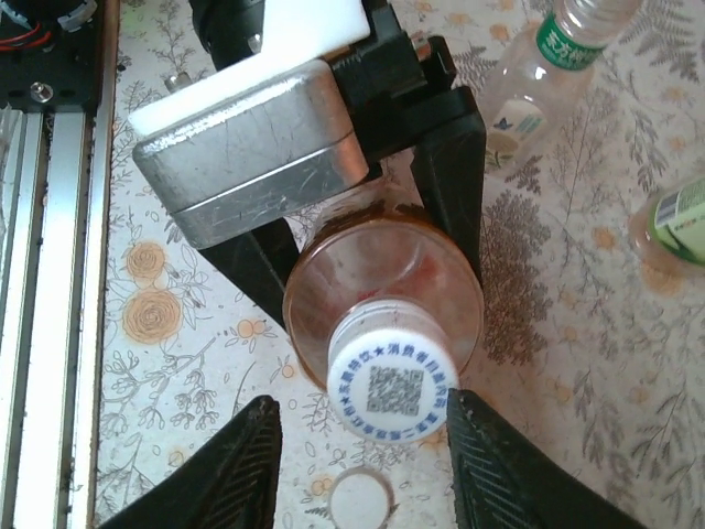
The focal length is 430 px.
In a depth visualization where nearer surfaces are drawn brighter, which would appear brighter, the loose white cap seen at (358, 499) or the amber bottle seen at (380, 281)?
the amber bottle
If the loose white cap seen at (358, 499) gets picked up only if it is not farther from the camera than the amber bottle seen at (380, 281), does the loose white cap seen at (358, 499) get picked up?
no
